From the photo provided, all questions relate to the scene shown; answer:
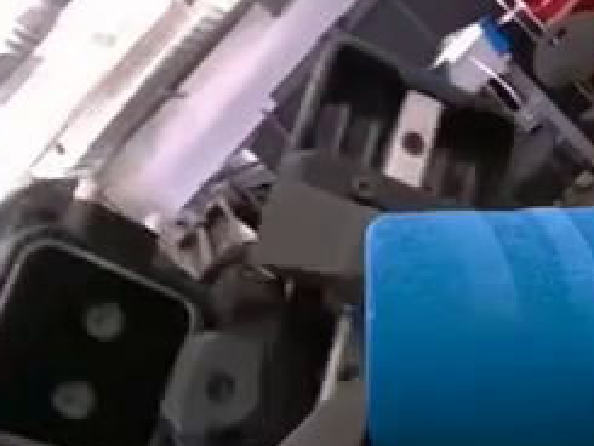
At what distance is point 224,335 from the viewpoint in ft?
0.635

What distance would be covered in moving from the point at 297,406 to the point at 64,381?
0.053 metres

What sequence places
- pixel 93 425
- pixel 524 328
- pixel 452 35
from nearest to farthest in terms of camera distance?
pixel 524 328 < pixel 93 425 < pixel 452 35

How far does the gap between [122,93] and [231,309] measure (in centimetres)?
447.8

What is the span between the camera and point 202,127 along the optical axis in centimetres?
461.0

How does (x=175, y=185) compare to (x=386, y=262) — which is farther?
(x=175, y=185)

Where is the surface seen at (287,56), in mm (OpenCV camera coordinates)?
(-37, -905, 4423)

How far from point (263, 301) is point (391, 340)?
0.111 m

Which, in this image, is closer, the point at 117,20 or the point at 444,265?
the point at 444,265

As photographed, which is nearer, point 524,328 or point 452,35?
point 524,328

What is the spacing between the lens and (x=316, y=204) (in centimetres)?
18.0

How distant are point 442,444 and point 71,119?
4.620 m

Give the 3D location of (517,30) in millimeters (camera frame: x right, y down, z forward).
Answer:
(1120, -973, 3922)

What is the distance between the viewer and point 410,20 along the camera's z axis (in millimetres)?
4202

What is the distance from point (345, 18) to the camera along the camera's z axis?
429.5 centimetres

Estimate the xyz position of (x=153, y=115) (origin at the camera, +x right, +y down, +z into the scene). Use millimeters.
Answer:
(-790, -603, 4648)

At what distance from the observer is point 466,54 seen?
3.817m

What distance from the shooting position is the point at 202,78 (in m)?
4.565

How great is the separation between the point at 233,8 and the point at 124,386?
4437 millimetres

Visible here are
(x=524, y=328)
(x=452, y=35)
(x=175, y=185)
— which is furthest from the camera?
(x=175, y=185)

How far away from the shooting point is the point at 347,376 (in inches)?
7.24

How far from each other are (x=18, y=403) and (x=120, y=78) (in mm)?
4518

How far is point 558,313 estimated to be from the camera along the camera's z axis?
0.088 metres
